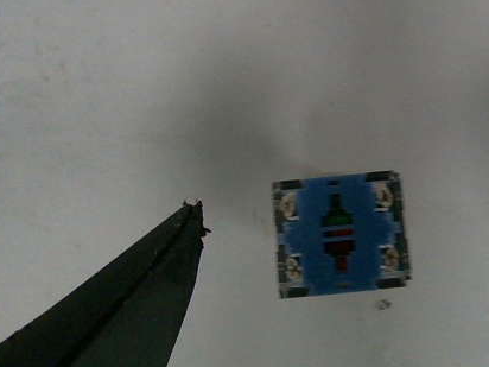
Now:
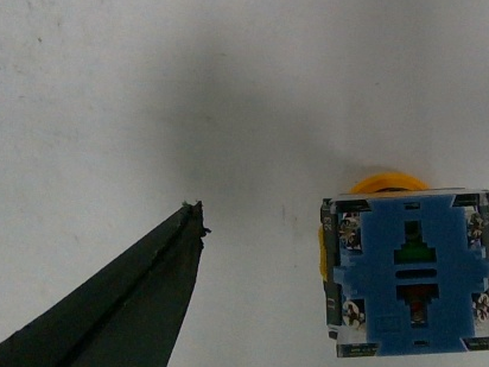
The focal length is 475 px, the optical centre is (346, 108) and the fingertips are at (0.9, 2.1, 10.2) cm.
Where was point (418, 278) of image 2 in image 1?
[340, 236]
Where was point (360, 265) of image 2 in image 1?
[296, 228]
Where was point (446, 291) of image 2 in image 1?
[361, 245]
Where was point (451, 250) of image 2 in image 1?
[364, 214]
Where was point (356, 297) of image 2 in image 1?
[295, 254]
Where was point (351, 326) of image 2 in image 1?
[292, 276]
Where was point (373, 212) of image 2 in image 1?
[304, 189]
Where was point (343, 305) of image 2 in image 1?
[286, 262]
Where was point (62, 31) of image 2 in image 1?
[65, 71]
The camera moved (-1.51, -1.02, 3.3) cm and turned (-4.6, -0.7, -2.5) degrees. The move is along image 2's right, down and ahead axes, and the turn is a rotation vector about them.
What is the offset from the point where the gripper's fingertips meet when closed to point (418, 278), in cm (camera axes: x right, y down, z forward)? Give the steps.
In image 1: (340, 236)
Lens distortion: small
With the camera's turn undone = (340, 236) rotated by (4.6, 0.7, 2.5) degrees = (341, 196)
Parallax in y = 196 - 278 = -82 px
Pixels from centre = 196 - 108 = 88 px
Depth = (focal length * move down - pixels from centre * move ahead) / parallax = (475 * (-1.02) - 88 * 3.3) / (-82) = (-484.5 - 290.4) / (-82) = -774.9 / (-82) = 9.4 cm
Right of the camera = (x - centre x) * depth / focal length = (418 - 346) * 9.4 / 475 = 1.4 cm
Down from the camera = (y - centre y) * depth / focal length = (278 - 108) * 9.4 / 475 = 3.4 cm
Offset = (right, down, depth) - fingertips = (1.4, 3.4, 9.4) - (0.9, 2.1, 10.2) = (0.5, 1.3, -0.8) cm
If I closed now, would that point be between the fingertips? yes
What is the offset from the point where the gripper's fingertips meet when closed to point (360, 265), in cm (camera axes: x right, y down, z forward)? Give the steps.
In image 1: (296, 228)
Lens distortion: small
With the camera's turn undone = (296, 228) rotated by (4.6, 0.7, 2.5) degrees = (298, 186)
Parallax in y = 186 - 265 = -79 px
Pixels from centre = 186 - 108 = 78 px
Depth = (focal length * move down - pixels from centre * move ahead) / parallax = (475 * (-1.02) - 78 * 3.3) / (-79) = (-484.5 - 257.4) / (-79) = -741.9 / (-79) = 9.4 cm
Right of the camera = (x - centre x) * depth / focal length = (360 - 346) * 9.4 / 475 = 0.3 cm
Down from the camera = (y - centre y) * depth / focal length = (265 - 108) * 9.4 / 475 = 3.1 cm
Offset = (right, down, depth) - fingertips = (0.3, 3.1, 9.4) - (0.9, 2.1, 10.2) = (-0.6, 1.0, -0.8) cm
If I closed now, would that point be between the fingertips? yes
